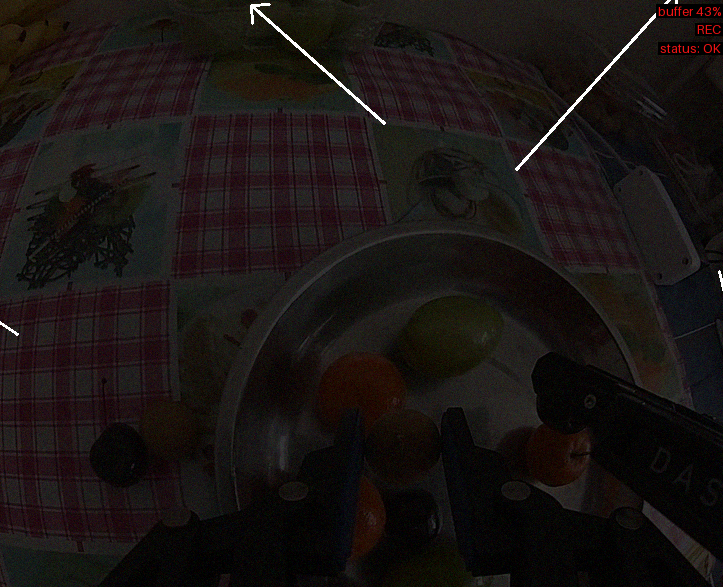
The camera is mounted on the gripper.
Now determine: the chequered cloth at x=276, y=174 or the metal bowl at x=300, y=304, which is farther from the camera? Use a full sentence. In terms of distance to the camera, between the chequered cloth at x=276, y=174 and the metal bowl at x=300, y=304 the larger belongs to the chequered cloth.
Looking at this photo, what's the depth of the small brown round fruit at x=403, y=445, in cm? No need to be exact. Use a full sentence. The small brown round fruit at x=403, y=445 lies at roughly 11 centimeters from the camera.
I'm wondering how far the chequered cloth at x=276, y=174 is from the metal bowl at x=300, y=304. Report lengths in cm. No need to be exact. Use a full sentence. The distance of the metal bowl at x=300, y=304 from the chequered cloth at x=276, y=174 is about 10 centimeters.
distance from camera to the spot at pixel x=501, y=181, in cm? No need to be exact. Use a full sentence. The photo places the spot at pixel x=501, y=181 at a depth of 27 centimeters.
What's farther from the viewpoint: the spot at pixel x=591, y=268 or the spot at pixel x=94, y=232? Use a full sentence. Of the spot at pixel x=591, y=268 and the spot at pixel x=94, y=232, the more distant from the viewpoint is the spot at pixel x=591, y=268.
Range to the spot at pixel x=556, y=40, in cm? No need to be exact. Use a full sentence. As far as I can tell, the spot at pixel x=556, y=40 is 38 centimeters from the camera.
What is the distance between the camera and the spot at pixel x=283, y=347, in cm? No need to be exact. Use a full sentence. Along the camera's viewing axis, the spot at pixel x=283, y=347 is 16 centimeters out.
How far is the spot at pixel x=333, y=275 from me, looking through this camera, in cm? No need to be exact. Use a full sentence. Measured from the camera, the spot at pixel x=333, y=275 is 17 centimeters away.
